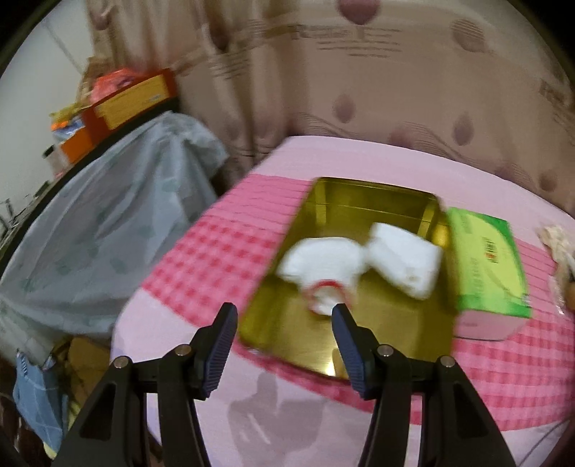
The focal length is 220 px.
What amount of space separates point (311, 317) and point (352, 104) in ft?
1.549

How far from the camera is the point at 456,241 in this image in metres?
0.168

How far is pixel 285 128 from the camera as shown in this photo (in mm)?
551

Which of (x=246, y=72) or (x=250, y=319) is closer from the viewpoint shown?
(x=250, y=319)

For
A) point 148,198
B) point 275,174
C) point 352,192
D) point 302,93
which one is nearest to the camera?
point 352,192

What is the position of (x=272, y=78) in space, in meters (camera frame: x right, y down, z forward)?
(-0.027, -0.401, 0.411)

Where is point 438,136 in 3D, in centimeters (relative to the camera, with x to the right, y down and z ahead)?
(34.7, -24.9, 35.9)

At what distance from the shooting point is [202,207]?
795 mm

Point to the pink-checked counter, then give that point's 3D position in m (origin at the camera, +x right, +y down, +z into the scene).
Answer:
(201, 258), at (-0.114, 0.016, 0.290)

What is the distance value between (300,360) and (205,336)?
0.418 feet

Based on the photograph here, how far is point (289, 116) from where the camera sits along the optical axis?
52.4cm

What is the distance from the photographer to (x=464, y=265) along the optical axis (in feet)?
0.483

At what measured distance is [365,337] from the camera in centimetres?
8.4

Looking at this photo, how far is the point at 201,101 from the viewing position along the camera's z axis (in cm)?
58.9

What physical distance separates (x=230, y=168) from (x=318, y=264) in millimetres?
701

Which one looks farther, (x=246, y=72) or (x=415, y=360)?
(x=246, y=72)

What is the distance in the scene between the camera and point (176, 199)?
645mm

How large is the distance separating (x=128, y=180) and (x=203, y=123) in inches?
13.04
